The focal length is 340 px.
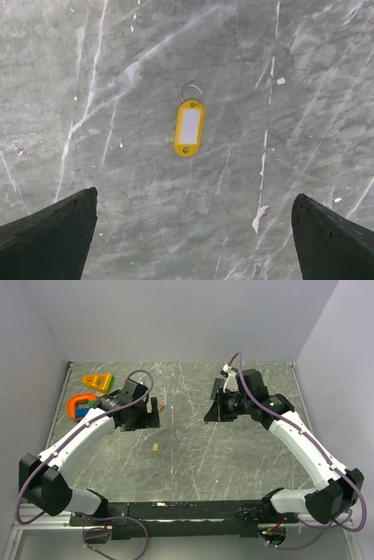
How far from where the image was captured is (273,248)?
1.118ft

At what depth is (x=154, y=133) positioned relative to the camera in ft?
0.92

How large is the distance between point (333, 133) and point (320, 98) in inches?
1.52

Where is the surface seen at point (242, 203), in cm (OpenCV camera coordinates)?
(5.3, 6.1, 31.5)

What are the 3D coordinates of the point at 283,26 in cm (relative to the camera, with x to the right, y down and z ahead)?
(7.7, -8.9, 26.3)

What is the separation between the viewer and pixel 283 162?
12.04 inches

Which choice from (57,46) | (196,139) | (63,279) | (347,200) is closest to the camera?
(63,279)

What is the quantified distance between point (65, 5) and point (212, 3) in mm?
103

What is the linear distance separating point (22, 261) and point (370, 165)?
32.2 cm

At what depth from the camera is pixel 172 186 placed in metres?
0.30

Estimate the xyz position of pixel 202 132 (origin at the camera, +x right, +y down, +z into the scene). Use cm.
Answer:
(1.4, -0.6, 28.5)

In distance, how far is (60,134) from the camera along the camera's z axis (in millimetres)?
270

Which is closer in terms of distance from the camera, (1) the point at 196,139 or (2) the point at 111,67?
(2) the point at 111,67

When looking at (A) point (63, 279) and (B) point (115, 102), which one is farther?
(B) point (115, 102)

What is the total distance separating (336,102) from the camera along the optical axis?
0.29 m

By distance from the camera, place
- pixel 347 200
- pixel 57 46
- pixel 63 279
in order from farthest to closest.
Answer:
pixel 347 200
pixel 57 46
pixel 63 279

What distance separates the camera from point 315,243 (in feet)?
0.37

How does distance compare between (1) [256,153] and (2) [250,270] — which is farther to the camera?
(2) [250,270]

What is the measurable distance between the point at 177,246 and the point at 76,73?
18.2cm

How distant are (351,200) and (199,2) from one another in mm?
243

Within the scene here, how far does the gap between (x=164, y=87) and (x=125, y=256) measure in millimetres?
166

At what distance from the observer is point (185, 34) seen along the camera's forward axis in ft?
0.84

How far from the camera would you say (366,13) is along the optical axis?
0.27 metres
